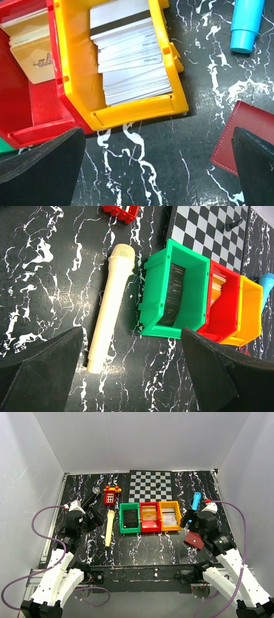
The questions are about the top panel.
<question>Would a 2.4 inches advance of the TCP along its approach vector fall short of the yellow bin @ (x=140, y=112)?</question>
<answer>Yes.</answer>
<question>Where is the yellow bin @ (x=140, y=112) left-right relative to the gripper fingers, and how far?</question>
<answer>0.021 metres left.</answer>
